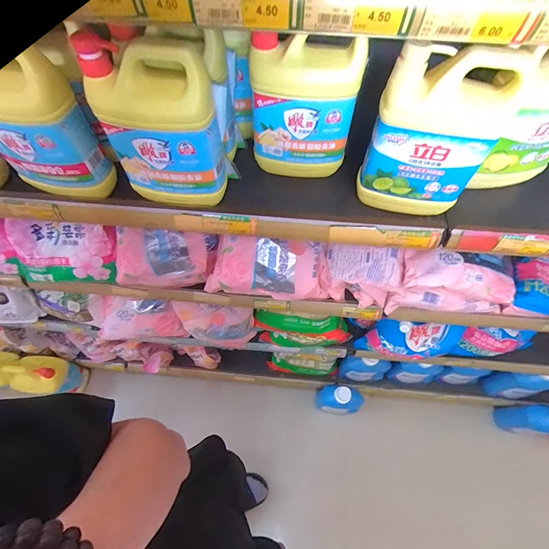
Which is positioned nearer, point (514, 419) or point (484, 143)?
point (484, 143)

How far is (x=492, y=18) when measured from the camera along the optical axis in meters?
0.25

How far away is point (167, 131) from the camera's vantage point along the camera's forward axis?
0.39 m

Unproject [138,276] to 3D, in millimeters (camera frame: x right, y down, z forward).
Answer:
(-307, 5, 718)

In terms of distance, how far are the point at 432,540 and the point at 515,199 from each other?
1416mm

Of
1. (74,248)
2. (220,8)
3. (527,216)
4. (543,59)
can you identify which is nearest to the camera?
(220,8)

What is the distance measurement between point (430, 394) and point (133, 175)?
136.6cm

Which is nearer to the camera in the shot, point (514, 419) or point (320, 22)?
point (320, 22)

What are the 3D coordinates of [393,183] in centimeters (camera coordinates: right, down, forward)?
(16.9, -13.0, 45.5)

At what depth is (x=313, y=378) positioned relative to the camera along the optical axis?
1.35 m

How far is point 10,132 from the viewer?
400 millimetres

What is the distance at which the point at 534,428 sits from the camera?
1.19m

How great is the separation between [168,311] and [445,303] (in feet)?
2.62

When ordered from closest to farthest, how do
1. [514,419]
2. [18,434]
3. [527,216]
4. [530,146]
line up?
1. [18,434]
2. [530,146]
3. [527,216]
4. [514,419]

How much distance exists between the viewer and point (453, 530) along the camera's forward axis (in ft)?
4.23

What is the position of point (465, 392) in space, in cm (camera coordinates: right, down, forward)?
(77.9, 48.1, 130.1)

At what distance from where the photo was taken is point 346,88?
0.40 metres

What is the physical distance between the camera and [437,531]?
1296 millimetres

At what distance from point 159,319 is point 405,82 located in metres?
0.92

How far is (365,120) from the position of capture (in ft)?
1.62

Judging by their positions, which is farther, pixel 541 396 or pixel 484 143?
pixel 541 396

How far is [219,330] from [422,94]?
0.77m

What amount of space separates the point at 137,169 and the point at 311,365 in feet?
3.35
